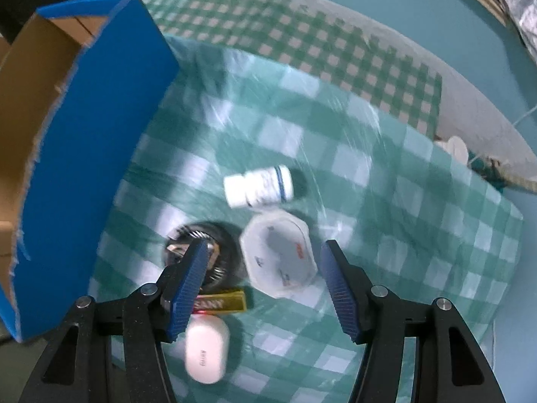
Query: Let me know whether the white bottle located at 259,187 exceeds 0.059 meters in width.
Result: No.
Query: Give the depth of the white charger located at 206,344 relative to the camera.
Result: Around 15.8 centimeters.
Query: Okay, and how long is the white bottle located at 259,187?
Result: Estimated 5.1 centimeters.
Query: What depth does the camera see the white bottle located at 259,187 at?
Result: Depth: 17.3 centimeters.
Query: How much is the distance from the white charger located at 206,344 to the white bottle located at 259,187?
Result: Looks like 13.8 centimeters.
